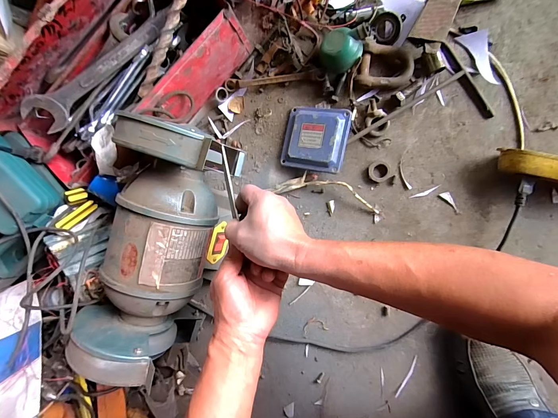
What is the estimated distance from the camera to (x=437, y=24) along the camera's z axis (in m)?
0.46

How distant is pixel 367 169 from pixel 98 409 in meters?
0.63

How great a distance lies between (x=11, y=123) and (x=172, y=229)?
1.227 feet

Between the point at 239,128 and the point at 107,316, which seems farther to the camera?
the point at 239,128

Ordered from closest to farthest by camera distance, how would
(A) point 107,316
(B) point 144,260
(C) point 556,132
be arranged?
(B) point 144,260
(A) point 107,316
(C) point 556,132

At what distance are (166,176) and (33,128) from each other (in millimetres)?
314

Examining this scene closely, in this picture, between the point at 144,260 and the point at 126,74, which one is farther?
the point at 126,74

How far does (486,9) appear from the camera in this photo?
488 mm

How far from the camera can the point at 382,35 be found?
50.3 centimetres

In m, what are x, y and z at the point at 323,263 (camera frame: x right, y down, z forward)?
(0.046, 0.056, 0.300)

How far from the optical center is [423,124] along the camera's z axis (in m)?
0.50

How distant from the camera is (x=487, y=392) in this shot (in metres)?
0.43

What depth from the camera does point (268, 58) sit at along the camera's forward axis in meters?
0.54

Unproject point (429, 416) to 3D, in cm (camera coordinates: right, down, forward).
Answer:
(25.4, 35.1, 49.3)

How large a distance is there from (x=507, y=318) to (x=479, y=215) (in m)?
0.30

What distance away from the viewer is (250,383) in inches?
12.81

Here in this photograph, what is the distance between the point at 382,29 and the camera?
1.643ft

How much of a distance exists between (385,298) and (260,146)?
35.8 cm

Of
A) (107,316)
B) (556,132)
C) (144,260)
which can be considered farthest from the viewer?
(556,132)

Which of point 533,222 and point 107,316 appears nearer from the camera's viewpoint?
point 107,316

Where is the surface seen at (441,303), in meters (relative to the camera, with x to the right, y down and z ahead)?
(0.148, 0.086, 0.266)

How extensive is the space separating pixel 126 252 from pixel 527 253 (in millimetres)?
599

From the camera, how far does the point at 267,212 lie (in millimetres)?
331
